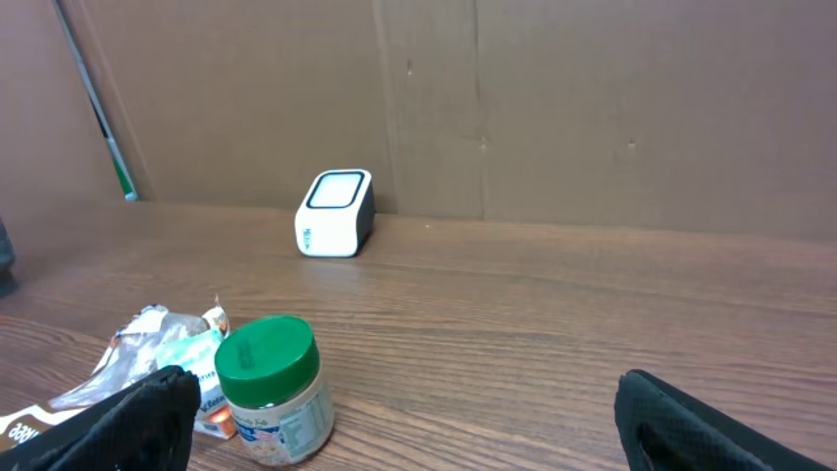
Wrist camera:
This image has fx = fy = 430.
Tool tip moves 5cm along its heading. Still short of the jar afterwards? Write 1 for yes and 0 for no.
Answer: 1
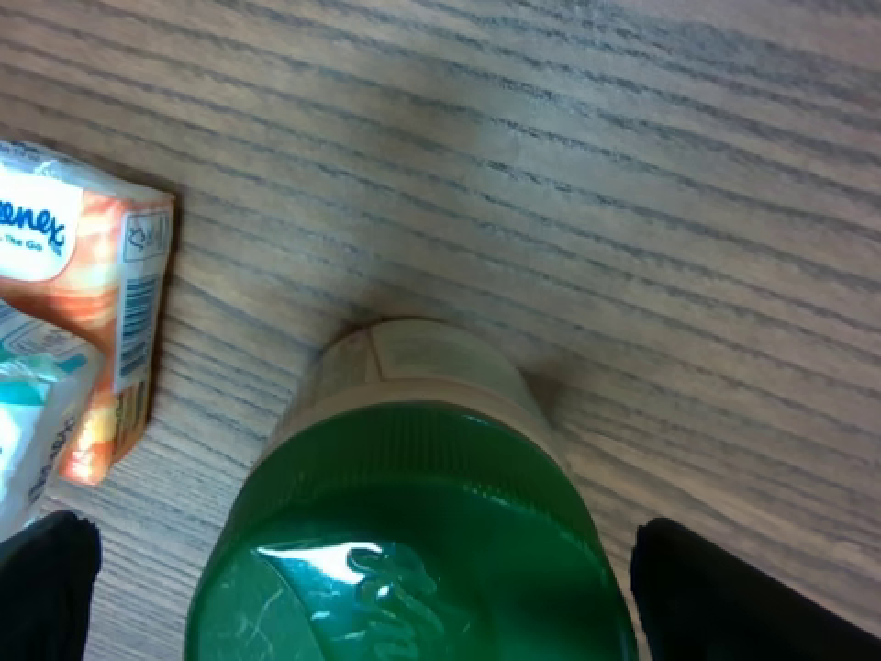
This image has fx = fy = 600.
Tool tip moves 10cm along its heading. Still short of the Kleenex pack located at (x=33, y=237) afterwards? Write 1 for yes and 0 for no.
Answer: 0
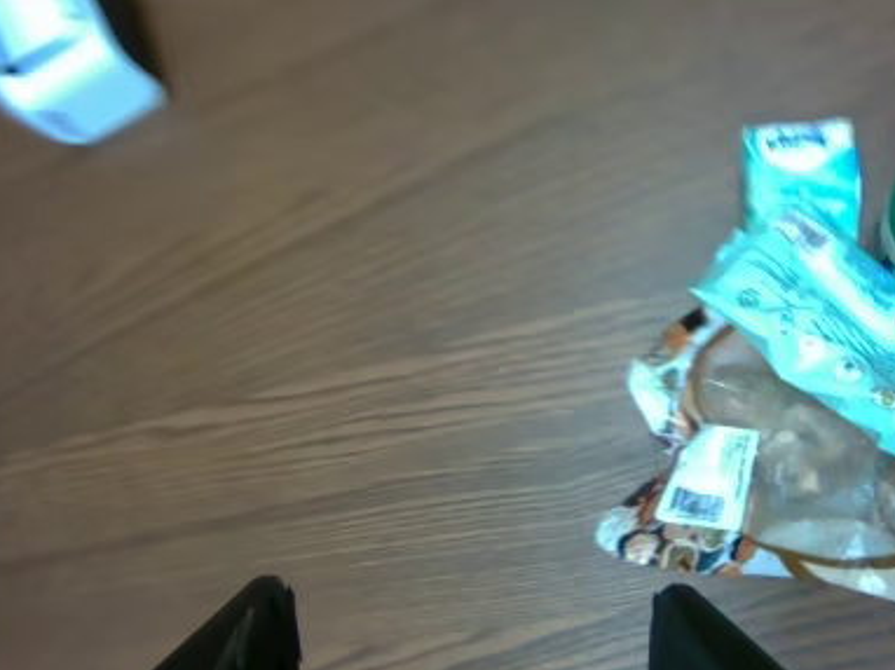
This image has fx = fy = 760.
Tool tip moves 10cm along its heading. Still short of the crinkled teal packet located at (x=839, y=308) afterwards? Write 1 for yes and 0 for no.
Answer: 1
